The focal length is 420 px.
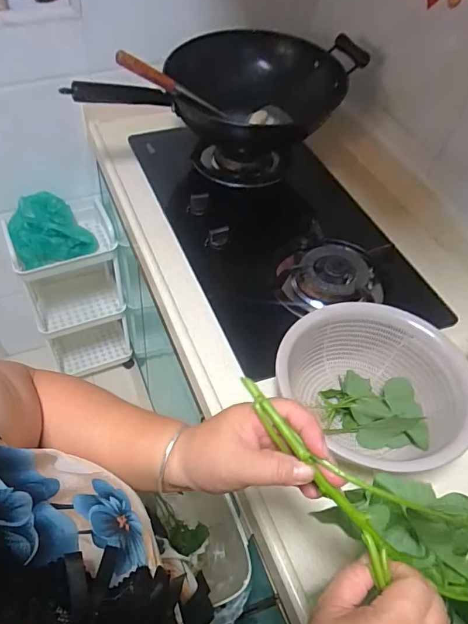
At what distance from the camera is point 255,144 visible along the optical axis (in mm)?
959

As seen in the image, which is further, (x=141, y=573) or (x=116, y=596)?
(x=141, y=573)

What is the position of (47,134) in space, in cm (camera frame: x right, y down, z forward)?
(-52.6, -46.1, 121.3)

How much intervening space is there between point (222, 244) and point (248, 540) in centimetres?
55.6

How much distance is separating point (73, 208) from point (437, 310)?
107.2 centimetres

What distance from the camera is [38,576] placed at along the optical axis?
0.189 meters

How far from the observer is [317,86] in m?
1.122

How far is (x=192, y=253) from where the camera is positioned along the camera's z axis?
1096mm

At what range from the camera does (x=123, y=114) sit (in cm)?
122.8

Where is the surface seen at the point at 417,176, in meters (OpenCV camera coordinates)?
(0.384, -0.269, 1.081)

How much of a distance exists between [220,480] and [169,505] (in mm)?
583

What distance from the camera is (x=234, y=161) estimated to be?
43.21 inches

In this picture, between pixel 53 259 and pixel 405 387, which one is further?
pixel 53 259

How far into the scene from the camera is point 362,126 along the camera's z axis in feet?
3.969

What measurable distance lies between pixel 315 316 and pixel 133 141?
760 millimetres

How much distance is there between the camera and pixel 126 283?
1.510 meters

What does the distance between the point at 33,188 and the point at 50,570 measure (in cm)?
131.0

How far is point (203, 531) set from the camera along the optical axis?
692mm

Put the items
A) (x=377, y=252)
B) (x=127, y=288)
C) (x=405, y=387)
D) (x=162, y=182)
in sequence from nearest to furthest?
(x=405, y=387) → (x=377, y=252) → (x=162, y=182) → (x=127, y=288)

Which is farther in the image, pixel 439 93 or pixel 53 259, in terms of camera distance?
pixel 53 259

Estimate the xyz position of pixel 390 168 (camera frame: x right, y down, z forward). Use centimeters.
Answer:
(34.8, -30.7, 115.3)

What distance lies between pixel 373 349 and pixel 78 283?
1.122 meters

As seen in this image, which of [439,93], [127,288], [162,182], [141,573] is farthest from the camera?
[127,288]
